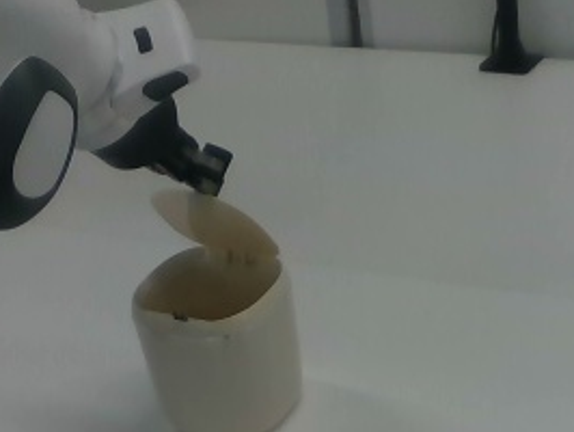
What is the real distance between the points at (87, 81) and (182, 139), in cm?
12.8
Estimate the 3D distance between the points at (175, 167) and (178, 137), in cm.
5.1
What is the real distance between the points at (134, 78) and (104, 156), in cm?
9.2
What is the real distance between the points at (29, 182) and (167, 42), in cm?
15.6
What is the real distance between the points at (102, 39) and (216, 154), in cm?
15.4
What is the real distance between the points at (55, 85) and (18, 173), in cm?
6.5
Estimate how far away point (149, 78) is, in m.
0.919
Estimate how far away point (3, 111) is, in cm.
82.3
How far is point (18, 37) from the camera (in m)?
0.828
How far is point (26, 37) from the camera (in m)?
0.833
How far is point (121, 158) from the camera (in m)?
0.987
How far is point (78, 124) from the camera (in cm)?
92.0
